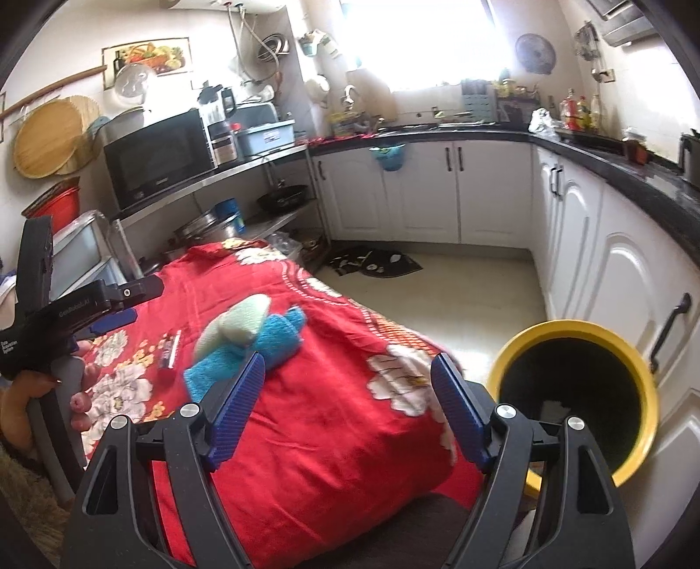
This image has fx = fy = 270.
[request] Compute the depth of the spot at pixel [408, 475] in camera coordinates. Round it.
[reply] The spot at pixel [408, 475] sits about 8 in away.
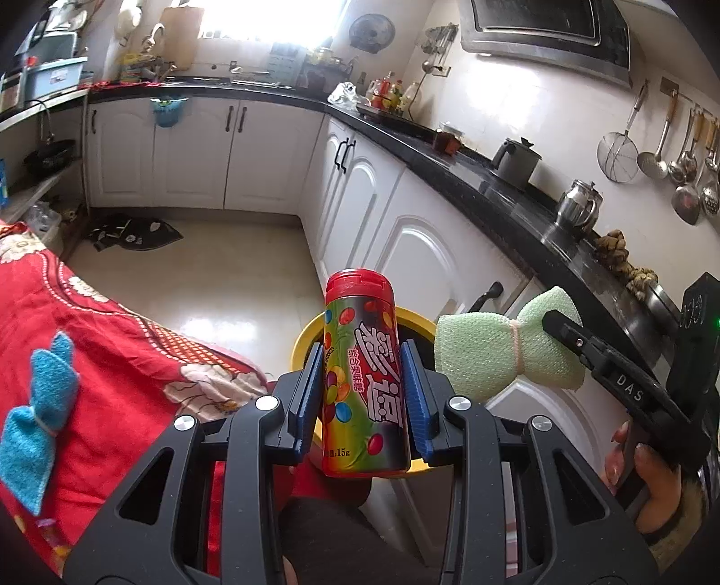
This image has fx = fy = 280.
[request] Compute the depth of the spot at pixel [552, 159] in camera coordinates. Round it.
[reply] The spot at pixel [552, 159] sits about 28 in away.
